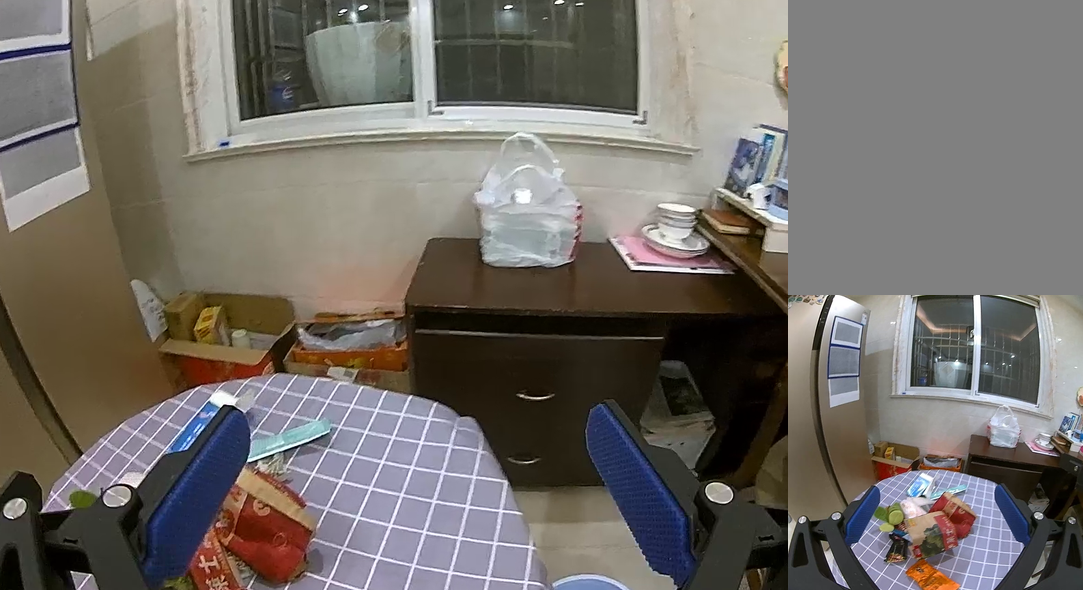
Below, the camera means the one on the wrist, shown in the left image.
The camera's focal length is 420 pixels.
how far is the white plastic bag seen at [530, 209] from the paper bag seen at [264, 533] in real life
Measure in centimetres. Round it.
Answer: Approx. 83 cm.
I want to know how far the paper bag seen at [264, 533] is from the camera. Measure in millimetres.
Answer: Approx. 300 mm.
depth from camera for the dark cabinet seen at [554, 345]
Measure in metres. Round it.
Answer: Approx. 0.83 m.
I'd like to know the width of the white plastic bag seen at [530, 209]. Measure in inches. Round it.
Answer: Approx. 10 in.
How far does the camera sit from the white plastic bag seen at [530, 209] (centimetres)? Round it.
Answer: Approx. 93 cm.
